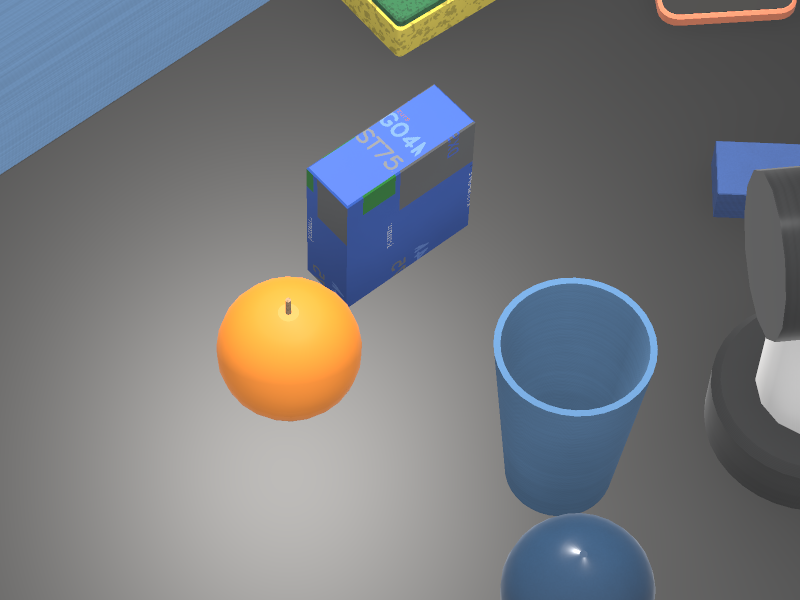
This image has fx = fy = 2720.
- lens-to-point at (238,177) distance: 1.3 m.
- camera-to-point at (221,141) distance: 1.3 m.
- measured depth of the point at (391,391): 1.3 m.
